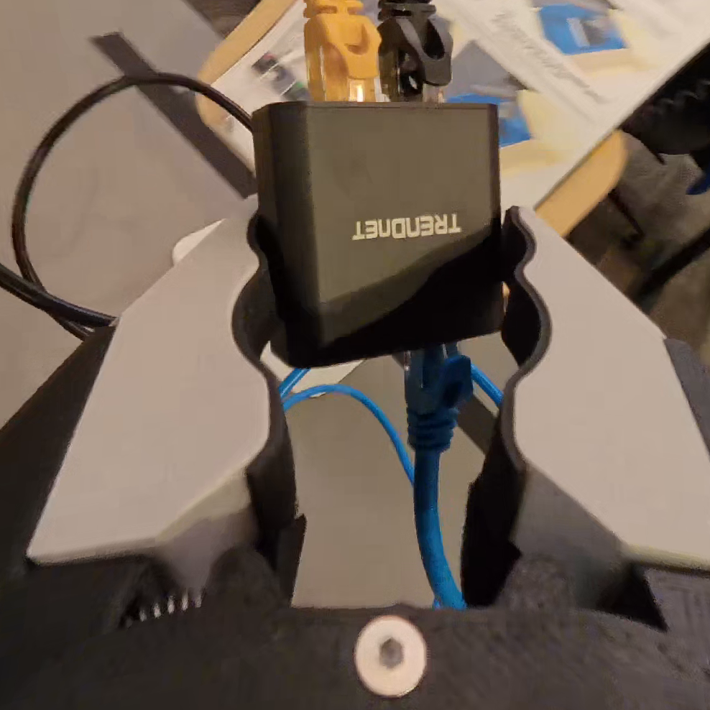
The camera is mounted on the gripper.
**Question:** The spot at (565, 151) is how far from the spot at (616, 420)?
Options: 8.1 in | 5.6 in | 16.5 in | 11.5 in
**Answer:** 16.5 in

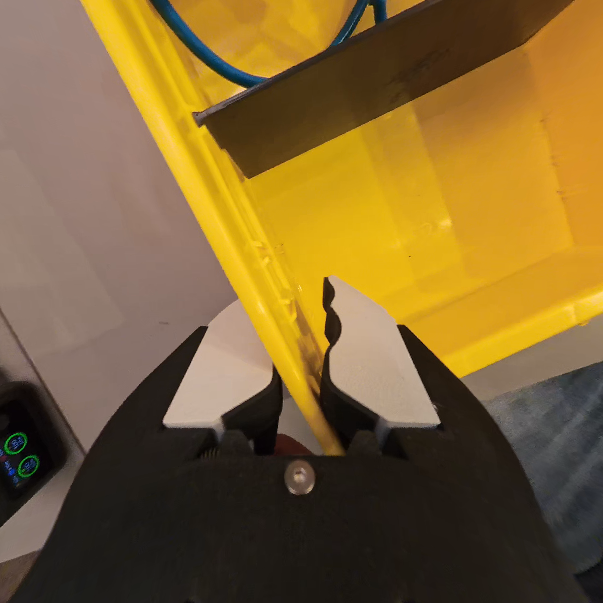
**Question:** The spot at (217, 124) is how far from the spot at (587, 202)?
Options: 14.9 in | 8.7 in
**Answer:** 8.7 in

